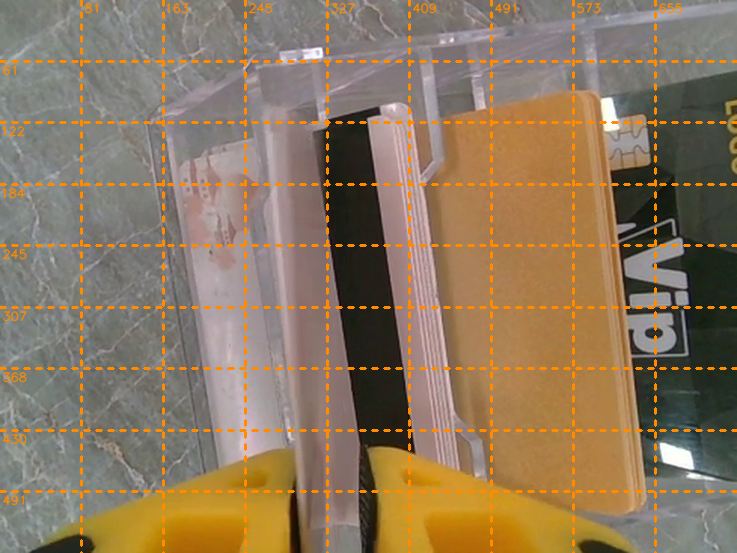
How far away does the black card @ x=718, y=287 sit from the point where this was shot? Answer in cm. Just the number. 12.8
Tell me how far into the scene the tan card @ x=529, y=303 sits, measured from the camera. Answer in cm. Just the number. 12.0
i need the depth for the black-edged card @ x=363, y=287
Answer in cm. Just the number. 11.3
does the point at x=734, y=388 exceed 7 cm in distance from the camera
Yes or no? Yes.
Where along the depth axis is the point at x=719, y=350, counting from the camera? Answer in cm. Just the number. 12.9
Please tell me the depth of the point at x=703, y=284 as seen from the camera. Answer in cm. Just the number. 12.9
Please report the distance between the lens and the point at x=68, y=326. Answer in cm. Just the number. 13.8
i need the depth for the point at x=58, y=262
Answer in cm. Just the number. 13.6
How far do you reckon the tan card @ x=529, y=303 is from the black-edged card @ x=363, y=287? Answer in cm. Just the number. 3.3
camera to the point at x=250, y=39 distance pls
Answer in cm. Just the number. 15.0
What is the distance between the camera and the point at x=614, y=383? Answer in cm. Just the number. 12.0
